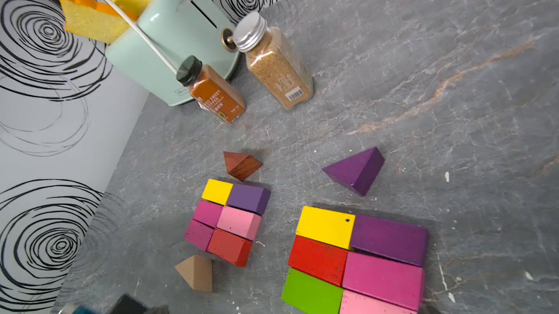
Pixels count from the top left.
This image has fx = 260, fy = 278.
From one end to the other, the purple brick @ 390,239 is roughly 6.0 centimetres.
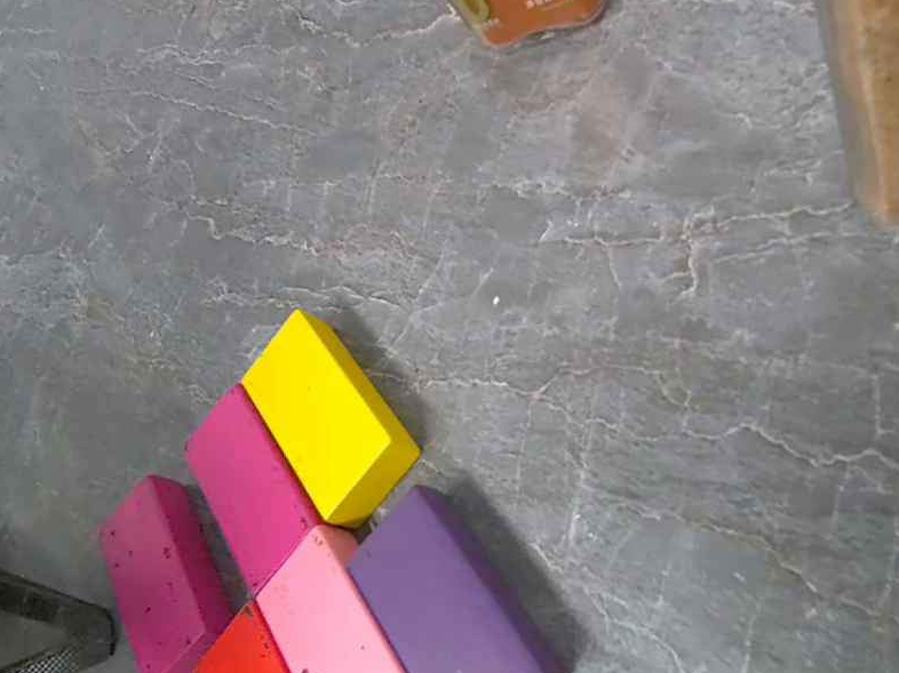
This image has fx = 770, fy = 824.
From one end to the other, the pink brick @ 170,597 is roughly 6.1 centimetres.
